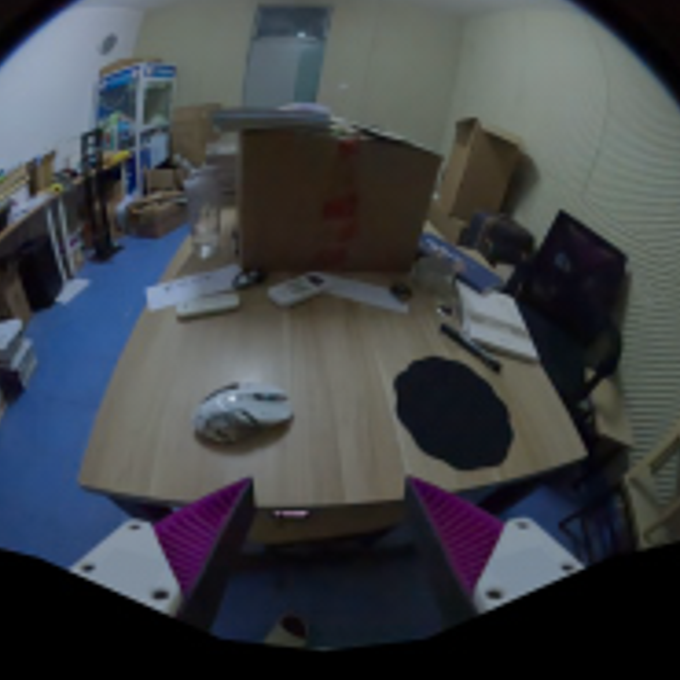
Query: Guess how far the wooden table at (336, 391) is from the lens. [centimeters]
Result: 45.8
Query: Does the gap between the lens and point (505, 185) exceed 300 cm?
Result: no
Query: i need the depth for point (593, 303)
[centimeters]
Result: 117.4
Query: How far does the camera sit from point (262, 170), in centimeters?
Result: 53.4
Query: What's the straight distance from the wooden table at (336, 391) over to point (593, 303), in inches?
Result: 57.3
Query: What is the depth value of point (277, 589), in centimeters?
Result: 72.9
